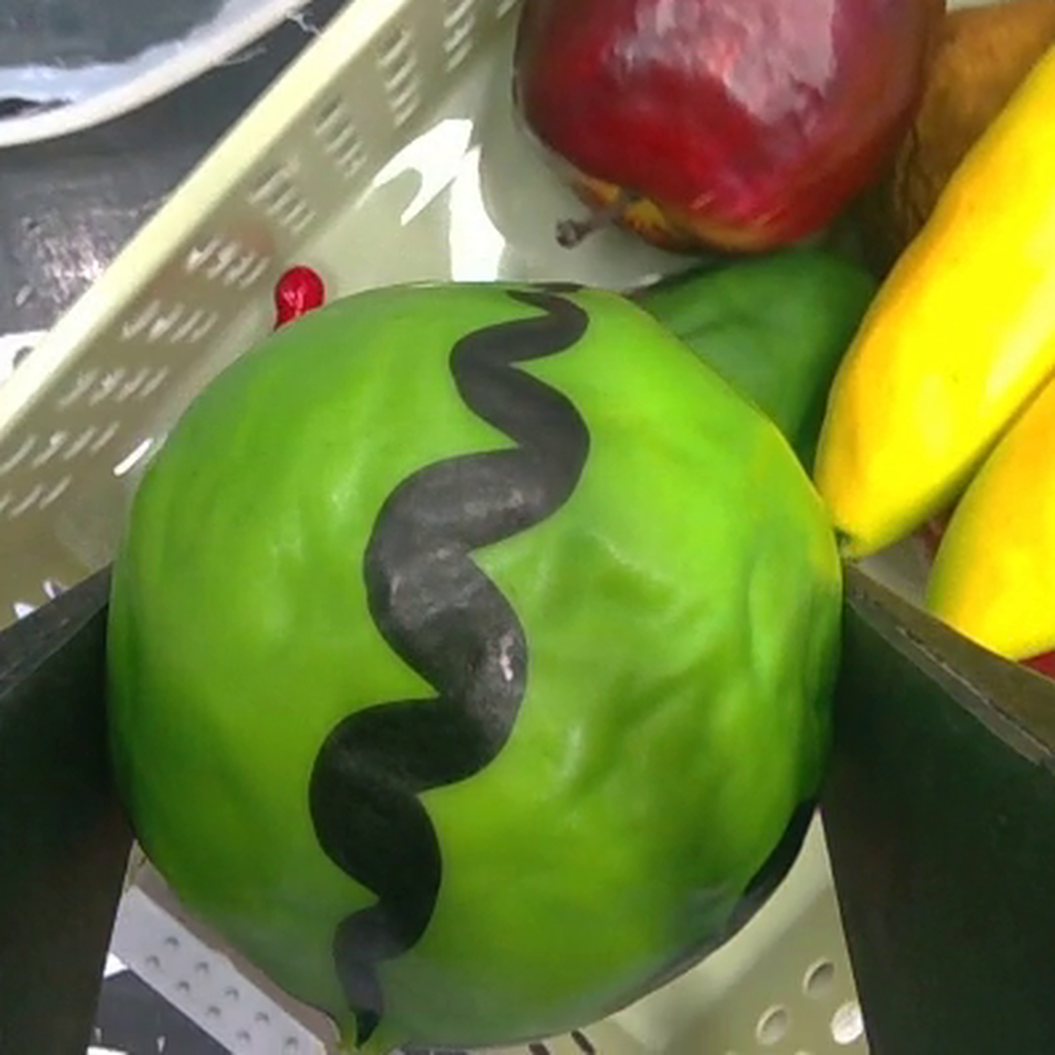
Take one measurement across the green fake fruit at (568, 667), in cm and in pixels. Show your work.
Physical span: about 7.0 cm
Edges: (110, 667), (833, 667)
Span in pixels = 833 - 110 = 723 px
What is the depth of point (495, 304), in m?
0.116
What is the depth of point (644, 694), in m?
0.097
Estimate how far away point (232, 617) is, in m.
0.099
